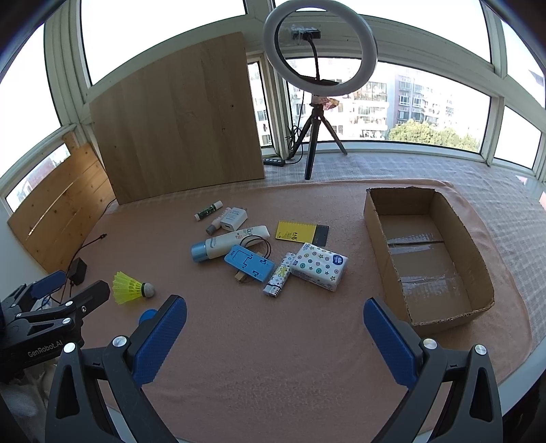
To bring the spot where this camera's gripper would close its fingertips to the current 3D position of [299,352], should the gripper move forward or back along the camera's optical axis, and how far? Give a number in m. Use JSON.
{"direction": "forward", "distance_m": 0.114}

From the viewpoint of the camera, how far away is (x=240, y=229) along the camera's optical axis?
42.4 centimetres

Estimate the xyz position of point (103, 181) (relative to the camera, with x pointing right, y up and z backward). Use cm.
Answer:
(-67.1, 21.7, -60.6)

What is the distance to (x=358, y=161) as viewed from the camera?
1.823ft

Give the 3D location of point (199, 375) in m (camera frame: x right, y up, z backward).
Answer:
(-0.103, -0.192, -0.232)

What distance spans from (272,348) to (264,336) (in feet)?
0.07

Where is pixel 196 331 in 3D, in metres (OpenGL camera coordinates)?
(-0.118, -0.144, -0.281)

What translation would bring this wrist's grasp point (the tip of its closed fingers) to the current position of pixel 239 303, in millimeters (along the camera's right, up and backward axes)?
(-54, -66, -178)

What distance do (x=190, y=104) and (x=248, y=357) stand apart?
1.848 ft

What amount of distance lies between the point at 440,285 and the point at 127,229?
74.2cm

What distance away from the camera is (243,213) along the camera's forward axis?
1.395 ft

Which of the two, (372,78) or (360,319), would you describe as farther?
(372,78)

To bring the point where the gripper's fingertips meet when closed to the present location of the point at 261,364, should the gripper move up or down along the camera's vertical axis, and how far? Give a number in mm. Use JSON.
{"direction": "down", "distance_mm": 130}

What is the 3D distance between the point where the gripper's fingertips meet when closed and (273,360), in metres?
0.17

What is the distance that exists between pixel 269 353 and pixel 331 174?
0.45 metres

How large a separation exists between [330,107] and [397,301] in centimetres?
48.2

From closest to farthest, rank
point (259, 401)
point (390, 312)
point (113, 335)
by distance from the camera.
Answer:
point (390, 312)
point (259, 401)
point (113, 335)

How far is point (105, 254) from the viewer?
0.44m

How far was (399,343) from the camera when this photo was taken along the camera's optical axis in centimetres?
6.6

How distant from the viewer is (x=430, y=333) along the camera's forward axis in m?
0.21

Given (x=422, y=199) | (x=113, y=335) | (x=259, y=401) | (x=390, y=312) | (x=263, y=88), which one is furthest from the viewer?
(x=263, y=88)

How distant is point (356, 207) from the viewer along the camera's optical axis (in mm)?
420

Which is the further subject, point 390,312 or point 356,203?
point 356,203

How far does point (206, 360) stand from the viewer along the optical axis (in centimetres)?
24.7

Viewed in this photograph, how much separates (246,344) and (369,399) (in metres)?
0.18

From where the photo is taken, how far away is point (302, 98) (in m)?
0.52

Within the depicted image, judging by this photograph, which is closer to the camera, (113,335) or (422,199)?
(113,335)
